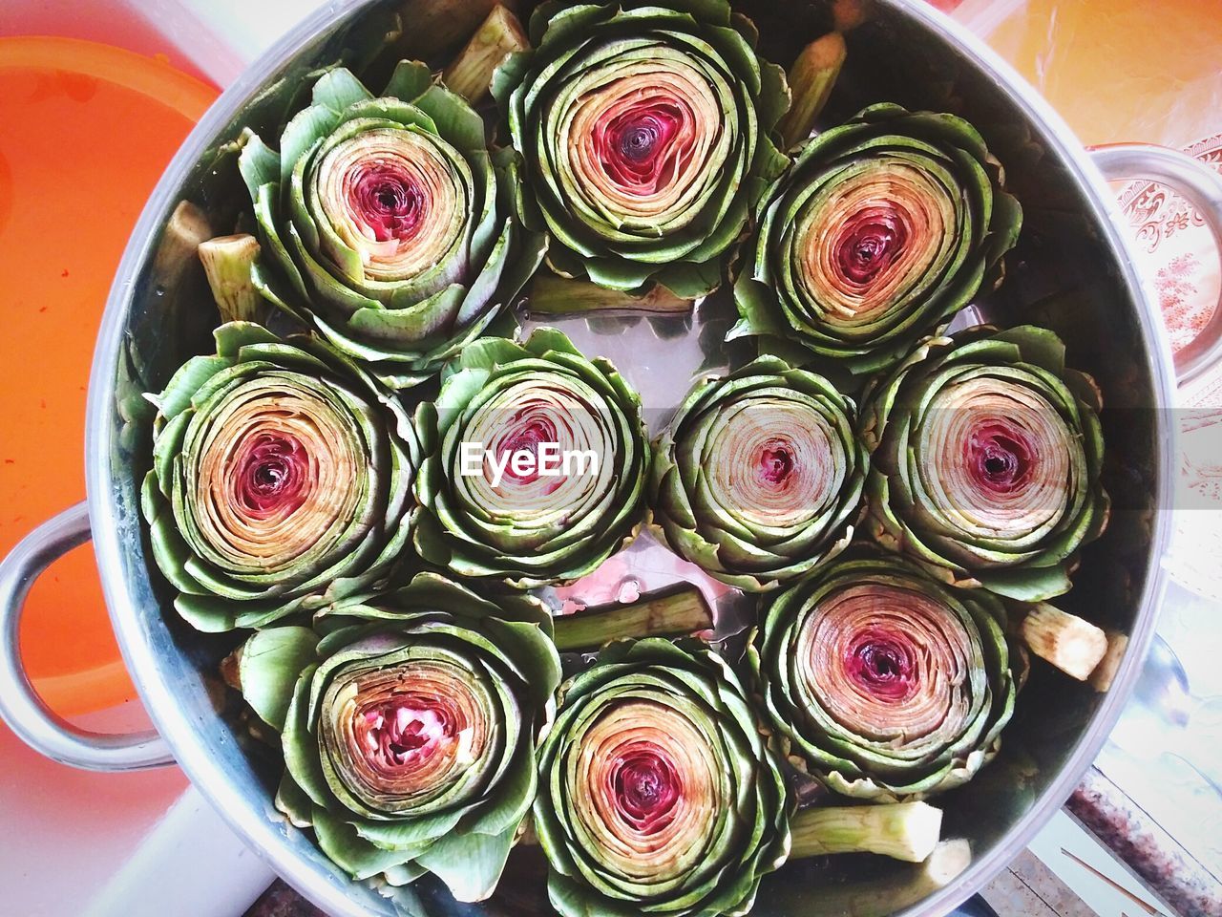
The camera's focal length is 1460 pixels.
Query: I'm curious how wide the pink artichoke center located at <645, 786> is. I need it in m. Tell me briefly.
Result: Just about 0.020 meters.
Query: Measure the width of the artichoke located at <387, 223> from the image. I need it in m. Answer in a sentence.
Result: I'd say 0.086 meters.
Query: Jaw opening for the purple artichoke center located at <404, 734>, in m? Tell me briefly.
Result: roughly 0.027 meters
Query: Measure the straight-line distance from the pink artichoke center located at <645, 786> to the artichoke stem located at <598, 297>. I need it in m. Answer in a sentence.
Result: The distance is about 0.162 meters.
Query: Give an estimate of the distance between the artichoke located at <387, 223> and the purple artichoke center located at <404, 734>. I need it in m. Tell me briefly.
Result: Best guess: 0.160 meters.
